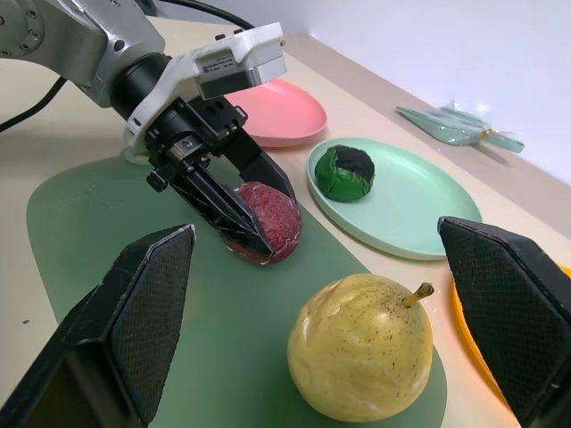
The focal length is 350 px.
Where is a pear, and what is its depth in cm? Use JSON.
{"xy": [359, 343], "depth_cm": 15.5}
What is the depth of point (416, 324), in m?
0.157
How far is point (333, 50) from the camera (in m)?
0.834
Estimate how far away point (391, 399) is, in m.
0.157
